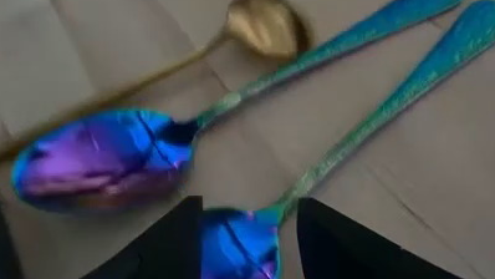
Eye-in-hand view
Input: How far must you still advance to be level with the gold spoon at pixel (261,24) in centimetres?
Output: around 8.7 cm
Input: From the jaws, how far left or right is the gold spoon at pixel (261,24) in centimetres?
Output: right 0.8 cm
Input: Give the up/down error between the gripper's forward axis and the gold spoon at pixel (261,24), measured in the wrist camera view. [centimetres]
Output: up 4.7 cm
